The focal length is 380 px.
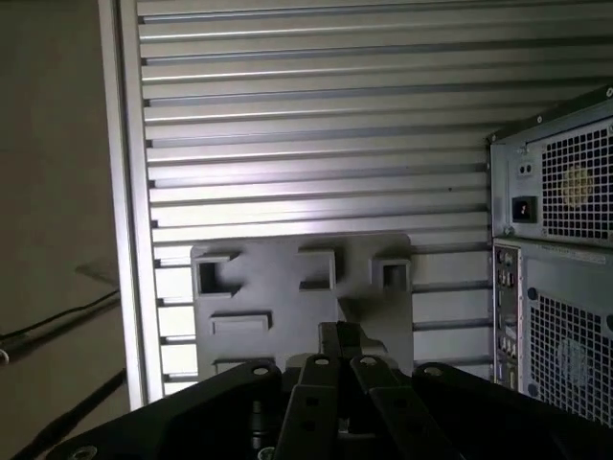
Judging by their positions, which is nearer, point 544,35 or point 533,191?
point 533,191

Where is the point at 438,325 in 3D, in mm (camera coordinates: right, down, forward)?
(135, 94, 388)

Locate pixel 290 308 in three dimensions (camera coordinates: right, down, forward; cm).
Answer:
(-1.6, 7.3, 37.4)

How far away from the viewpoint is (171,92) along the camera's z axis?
0.37m

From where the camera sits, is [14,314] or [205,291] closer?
[205,291]

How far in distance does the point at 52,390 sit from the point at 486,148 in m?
1.43

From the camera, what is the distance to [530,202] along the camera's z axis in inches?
12.76

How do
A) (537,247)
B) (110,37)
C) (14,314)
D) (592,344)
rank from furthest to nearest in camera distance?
(14,314) > (110,37) > (537,247) > (592,344)

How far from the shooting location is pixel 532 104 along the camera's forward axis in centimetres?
37.0

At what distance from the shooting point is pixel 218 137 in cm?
37.2

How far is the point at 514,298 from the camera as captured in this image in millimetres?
334

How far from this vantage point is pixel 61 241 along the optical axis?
1190 millimetres

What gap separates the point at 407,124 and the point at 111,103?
0.954 ft

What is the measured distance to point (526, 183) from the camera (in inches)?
13.13

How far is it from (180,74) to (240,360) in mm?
288

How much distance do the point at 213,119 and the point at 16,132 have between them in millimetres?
1164

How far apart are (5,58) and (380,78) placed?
1.34m

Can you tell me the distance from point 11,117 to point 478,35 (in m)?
1.37

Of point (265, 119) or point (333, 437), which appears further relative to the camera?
point (265, 119)

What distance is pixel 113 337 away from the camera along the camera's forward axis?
1.20 metres

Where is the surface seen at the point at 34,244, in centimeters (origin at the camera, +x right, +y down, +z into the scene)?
(-87.0, 3.4, 119.3)

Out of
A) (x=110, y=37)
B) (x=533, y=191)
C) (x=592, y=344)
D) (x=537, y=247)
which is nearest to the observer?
(x=592, y=344)

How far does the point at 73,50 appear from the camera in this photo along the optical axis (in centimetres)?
116.0
